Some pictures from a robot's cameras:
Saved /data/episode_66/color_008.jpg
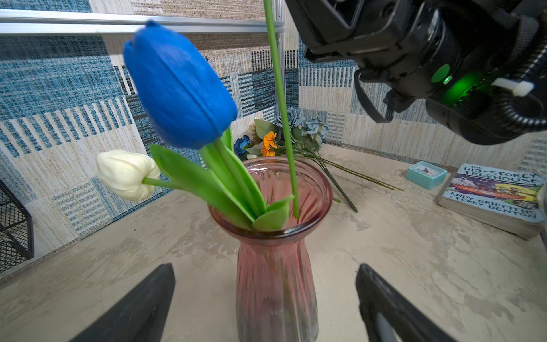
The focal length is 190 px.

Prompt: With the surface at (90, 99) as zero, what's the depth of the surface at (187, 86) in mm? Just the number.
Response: -347

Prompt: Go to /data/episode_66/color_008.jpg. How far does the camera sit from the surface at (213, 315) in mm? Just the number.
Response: 278

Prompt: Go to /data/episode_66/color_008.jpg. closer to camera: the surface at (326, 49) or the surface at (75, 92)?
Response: surface at (326, 49)

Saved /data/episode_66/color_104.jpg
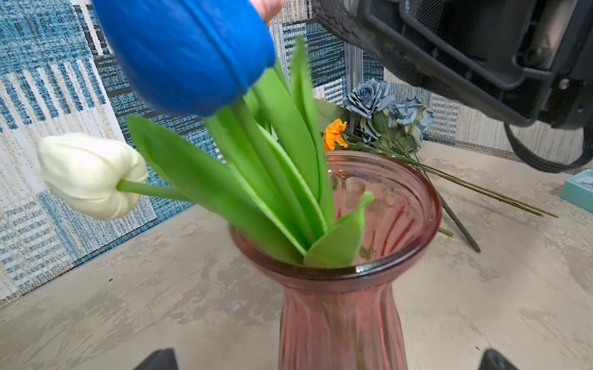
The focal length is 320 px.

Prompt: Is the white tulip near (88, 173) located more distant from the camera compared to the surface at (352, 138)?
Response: nope

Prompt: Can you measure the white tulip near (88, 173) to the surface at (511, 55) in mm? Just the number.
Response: 175

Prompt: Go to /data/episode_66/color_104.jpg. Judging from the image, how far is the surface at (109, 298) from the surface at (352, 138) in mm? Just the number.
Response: 448

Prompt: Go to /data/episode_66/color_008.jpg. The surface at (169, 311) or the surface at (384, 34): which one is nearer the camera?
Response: surface at (384, 34)

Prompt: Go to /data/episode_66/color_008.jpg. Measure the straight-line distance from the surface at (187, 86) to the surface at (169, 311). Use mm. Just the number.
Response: 340

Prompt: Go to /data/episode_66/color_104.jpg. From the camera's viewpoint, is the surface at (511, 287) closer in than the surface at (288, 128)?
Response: nope

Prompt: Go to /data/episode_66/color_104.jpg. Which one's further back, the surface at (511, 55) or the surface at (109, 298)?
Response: surface at (109, 298)

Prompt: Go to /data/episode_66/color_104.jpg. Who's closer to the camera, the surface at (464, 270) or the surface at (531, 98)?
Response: surface at (531, 98)

